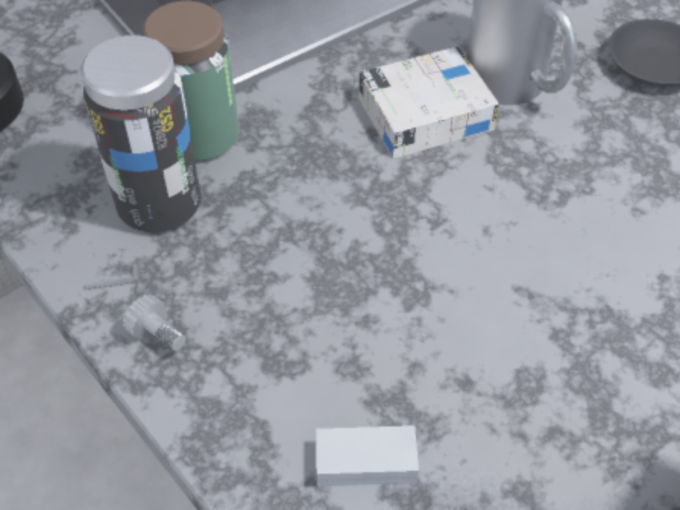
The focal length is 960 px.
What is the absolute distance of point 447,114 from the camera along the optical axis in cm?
73.1

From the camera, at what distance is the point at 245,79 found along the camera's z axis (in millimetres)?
786

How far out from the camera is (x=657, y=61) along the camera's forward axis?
805 mm

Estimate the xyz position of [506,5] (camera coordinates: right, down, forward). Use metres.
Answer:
(0.122, -0.183, 0.706)

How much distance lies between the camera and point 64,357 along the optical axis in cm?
136.2

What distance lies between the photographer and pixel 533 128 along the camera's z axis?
763 mm

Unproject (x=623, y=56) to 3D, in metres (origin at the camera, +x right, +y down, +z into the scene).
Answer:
(0.237, -0.166, 0.807)

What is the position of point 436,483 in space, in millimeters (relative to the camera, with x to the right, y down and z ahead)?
(58, 137, 575)

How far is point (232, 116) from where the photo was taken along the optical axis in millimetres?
726

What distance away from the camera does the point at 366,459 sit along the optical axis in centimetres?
56.7

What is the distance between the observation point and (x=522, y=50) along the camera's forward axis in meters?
0.73

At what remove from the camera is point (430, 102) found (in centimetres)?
73.9
